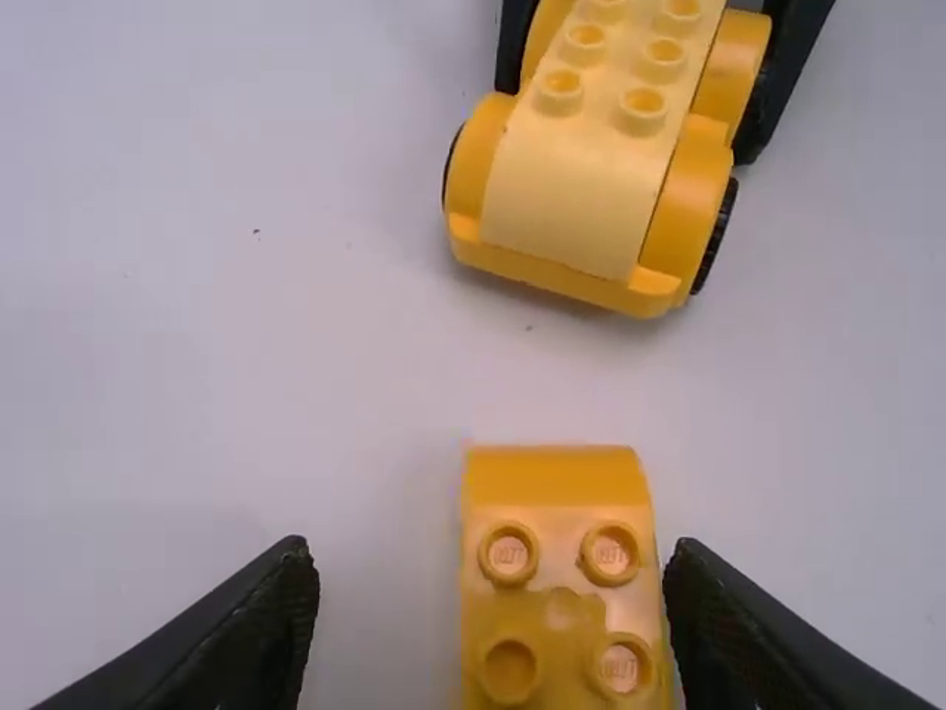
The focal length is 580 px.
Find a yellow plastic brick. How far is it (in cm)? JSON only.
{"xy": [596, 122], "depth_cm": 10.9}
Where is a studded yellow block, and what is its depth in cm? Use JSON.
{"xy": [563, 629], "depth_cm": 8.6}
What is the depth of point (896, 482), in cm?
11.7
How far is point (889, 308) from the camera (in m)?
0.136
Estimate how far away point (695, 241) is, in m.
0.108
